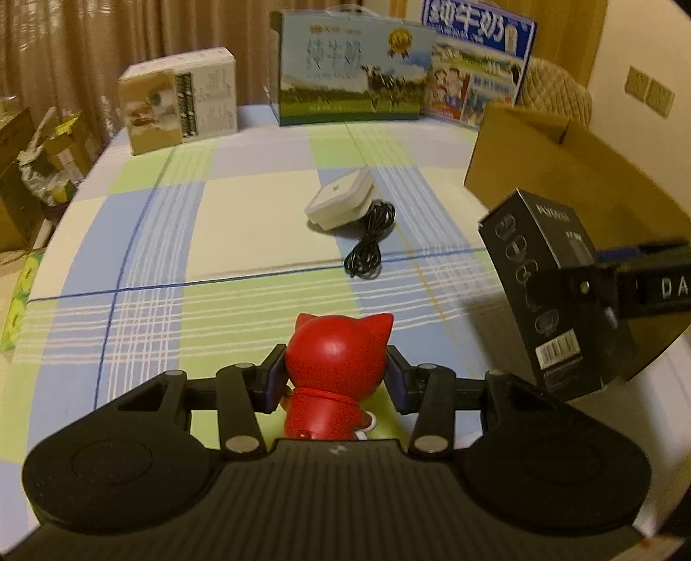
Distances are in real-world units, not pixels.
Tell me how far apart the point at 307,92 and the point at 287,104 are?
0.038m

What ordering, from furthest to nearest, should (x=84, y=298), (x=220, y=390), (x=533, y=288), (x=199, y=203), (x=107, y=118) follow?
1. (x=107, y=118)
2. (x=199, y=203)
3. (x=84, y=298)
4. (x=533, y=288)
5. (x=220, y=390)

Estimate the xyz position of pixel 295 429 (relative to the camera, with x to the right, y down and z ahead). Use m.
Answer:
(-0.017, 0.061, 0.115)

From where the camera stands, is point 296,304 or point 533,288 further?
point 296,304

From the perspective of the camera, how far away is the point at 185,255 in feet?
0.945

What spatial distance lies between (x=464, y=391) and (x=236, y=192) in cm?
34.0

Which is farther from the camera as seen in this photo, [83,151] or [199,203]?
[83,151]

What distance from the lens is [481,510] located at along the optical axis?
0.131 ft

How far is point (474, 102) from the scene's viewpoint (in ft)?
1.786

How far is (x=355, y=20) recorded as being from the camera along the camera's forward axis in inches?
15.17

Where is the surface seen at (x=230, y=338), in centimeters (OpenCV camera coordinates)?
(-8.2, 4.9, 23.4)

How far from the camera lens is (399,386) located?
0.365 feet

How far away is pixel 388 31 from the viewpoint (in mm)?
413

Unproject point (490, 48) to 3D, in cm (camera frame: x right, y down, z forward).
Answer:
(29.1, -43.2, 45.0)

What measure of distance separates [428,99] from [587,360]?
0.609 meters

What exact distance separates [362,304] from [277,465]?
216 millimetres

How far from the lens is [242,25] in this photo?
1014 mm

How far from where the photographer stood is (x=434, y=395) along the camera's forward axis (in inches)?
3.30

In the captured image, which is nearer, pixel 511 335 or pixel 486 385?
pixel 486 385

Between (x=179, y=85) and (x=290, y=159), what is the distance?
0.210m

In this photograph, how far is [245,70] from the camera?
3.803ft

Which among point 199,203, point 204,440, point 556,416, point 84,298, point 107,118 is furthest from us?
point 107,118

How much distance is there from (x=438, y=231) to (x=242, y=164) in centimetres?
26.7
